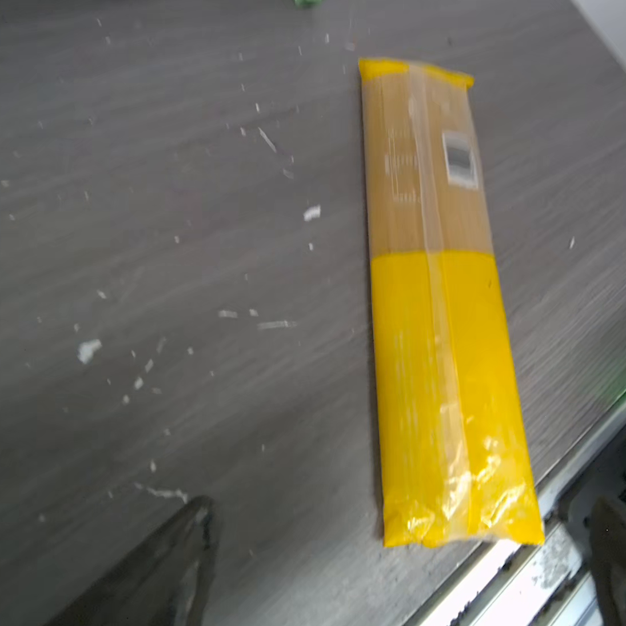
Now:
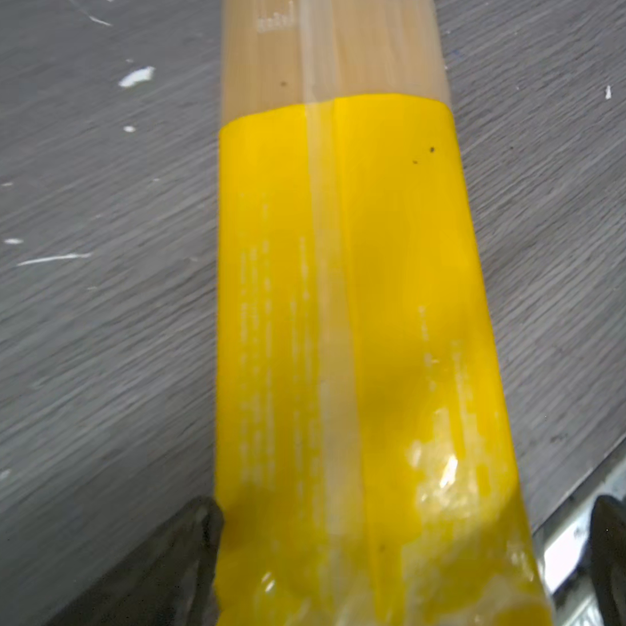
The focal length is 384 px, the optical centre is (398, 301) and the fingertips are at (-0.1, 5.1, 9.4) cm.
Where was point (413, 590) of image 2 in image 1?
[485, 508]
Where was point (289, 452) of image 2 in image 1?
[427, 439]
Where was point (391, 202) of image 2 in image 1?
[470, 313]
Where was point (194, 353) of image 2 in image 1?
[357, 384]
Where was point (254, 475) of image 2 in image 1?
[408, 450]
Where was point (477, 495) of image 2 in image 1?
[513, 465]
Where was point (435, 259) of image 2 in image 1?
[492, 345]
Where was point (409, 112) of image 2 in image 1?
[478, 263]
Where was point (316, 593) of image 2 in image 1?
[439, 510]
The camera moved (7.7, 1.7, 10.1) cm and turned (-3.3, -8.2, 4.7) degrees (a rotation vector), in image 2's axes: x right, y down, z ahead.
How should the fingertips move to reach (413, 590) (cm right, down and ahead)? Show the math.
In image 1: (485, 508)
Lens distortion: small
Corrected for the turn = (485, 508) rotated by (3.3, 8.2, -4.7) degrees = (558, 479)
Disparity in x = 558 - 413 = 145 px
Pixels from centre = 558 - 398 = 160 px
Depth = (focal length * move right - pixels from centre * move ahead) / disparity = (384 * 7.7 - 160 * 10.1) / 145 = (2956.8 - 1616) / 145 = 1340.8 / 145 = 9.2 cm
Right of the camera ~ 0.3 cm
Down from the camera ~ 6.5 cm
Offset = (right, down, depth) - fingertips = (0.3, 6.5, 9.2) - (-0.1, 5.1, 9.4) = (0.4, 1.4, -0.2) cm
Between the fingers? maybe
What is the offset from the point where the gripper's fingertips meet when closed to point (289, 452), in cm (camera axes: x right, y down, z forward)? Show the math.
In image 1: (427, 439)
Lens distortion: small
Corrected for the turn = (427, 439) rotated by (3.3, 8.2, -4.7) degrees = (493, 412)
Disparity in x = 493 - 289 = 204 px
Pixels from centre = 493 - 398 = 95 px
Depth = (focal length * move right - pixels from centre * move ahead) / disparity = (384 * 7.7 - 95 * 10.1) / 204 = (2956.8 - 959.5) / 204 = 1997.3 / 204 = 9.8 cm
Right of the camera ~ -2.8 cm
Down from the camera ~ 3.6 cm
Offset = (right, down, depth) - fingertips = (-2.8, 3.6, 9.8) - (-0.1, 5.1, 9.4) = (-2.7, -1.5, 0.4) cm
Between the fingers? maybe
